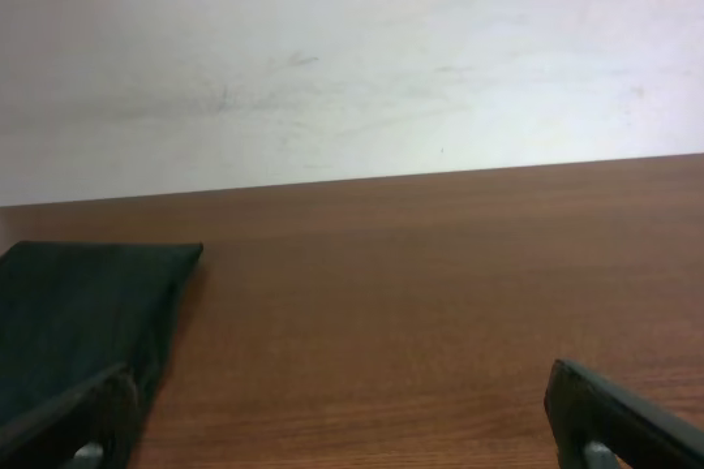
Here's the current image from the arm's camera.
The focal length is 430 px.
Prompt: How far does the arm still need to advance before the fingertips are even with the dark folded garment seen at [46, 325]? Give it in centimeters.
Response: 21.4cm.

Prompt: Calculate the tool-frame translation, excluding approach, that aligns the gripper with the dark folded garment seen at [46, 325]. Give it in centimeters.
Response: Left 25.3cm, then down 15.2cm.

